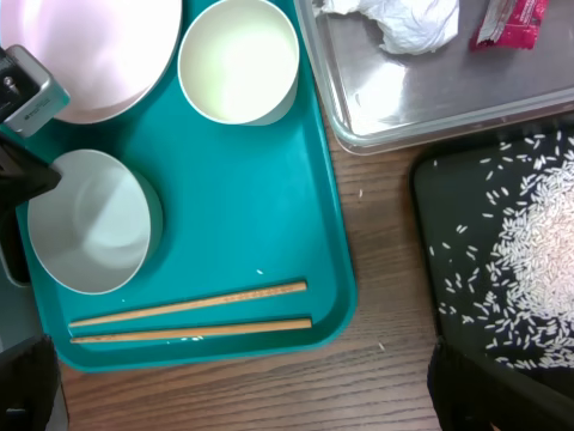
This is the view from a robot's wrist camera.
Prompt: If the centre marker had to be moved to sit on the red wrapper, should the marker go left or right?
Response: Right

Prompt: Swiping the red wrapper toward the gripper: right or left, from the camera's view?
Response: Left

